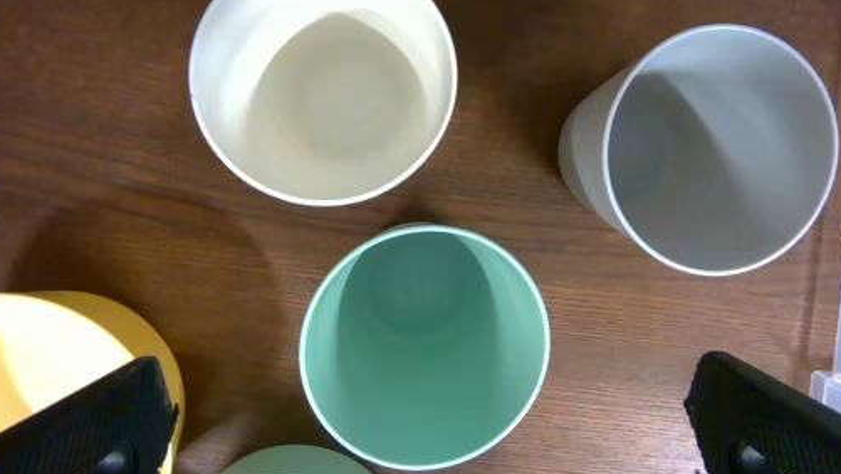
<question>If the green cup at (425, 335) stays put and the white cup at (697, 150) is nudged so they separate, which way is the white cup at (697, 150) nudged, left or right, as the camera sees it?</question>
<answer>right</answer>
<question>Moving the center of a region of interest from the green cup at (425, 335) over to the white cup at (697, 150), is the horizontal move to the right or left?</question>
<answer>right</answer>
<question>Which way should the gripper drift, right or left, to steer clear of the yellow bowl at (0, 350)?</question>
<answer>right</answer>
